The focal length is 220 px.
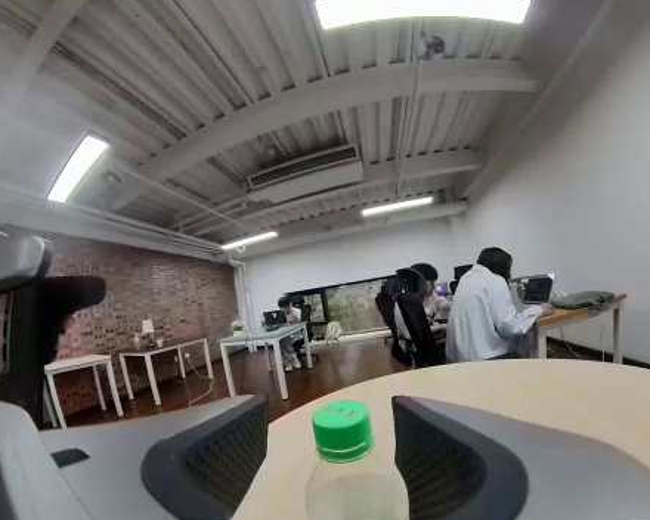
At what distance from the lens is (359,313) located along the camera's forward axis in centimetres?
507.7

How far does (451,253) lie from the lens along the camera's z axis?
14.901 feet

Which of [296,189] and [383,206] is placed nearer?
[296,189]

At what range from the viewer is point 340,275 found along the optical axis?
16.515ft

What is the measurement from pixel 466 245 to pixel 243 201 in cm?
443.7

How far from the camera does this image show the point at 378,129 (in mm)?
2573

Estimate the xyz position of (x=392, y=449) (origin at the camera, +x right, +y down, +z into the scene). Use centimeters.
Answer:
(13.2, 37.2, 33.6)

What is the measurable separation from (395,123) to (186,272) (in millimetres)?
4492

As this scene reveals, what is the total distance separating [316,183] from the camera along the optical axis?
9.937ft

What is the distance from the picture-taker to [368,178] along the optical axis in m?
3.342

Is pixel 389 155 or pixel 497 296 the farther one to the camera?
pixel 389 155

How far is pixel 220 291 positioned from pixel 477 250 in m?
5.700

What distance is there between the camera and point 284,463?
0.339 metres

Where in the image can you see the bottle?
[355, 513]

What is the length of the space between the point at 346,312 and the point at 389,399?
4689 mm

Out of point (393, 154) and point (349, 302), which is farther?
point (349, 302)

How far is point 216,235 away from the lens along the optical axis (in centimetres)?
482.2

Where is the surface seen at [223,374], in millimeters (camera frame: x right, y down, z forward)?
(-1774, 1947, 3359)
